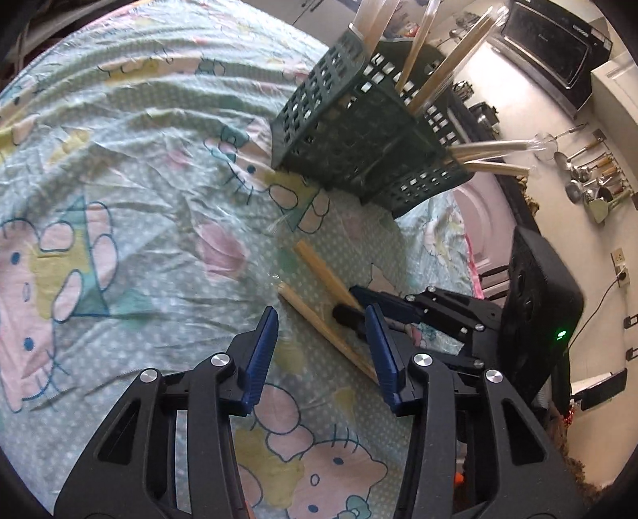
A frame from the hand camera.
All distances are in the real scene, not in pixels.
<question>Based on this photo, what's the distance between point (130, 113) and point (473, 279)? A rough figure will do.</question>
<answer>56 centimeters</answer>
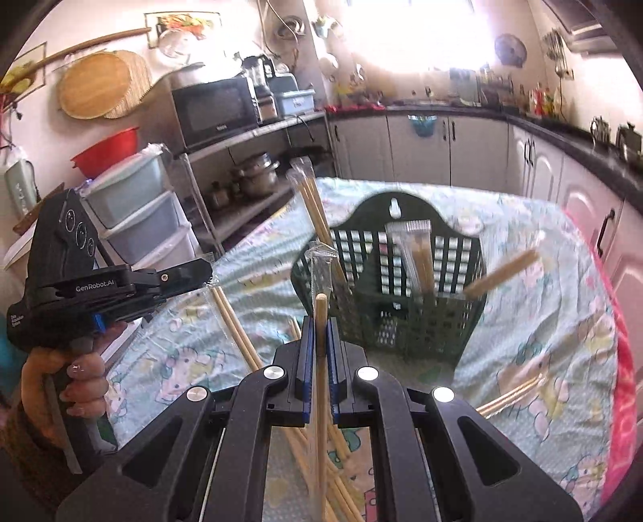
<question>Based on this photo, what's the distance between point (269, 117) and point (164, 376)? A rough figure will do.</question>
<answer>123 centimeters</answer>
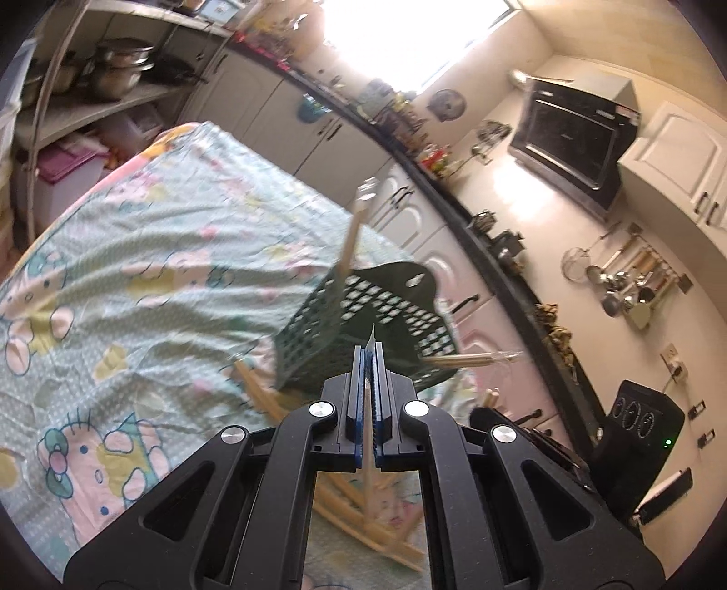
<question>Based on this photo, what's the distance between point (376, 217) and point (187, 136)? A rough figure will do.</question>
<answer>112 centimeters</answer>
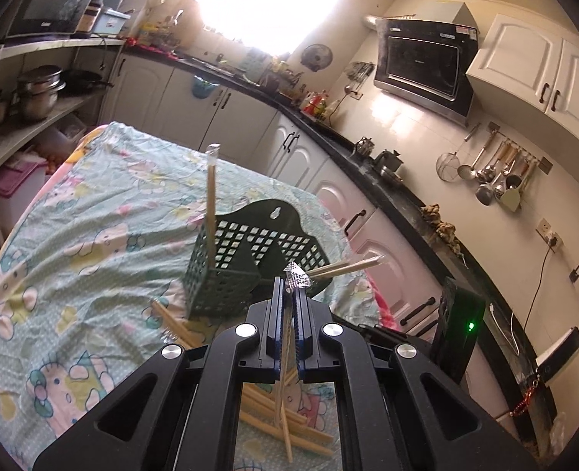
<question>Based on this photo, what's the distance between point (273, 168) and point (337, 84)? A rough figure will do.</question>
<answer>129 centimeters</answer>
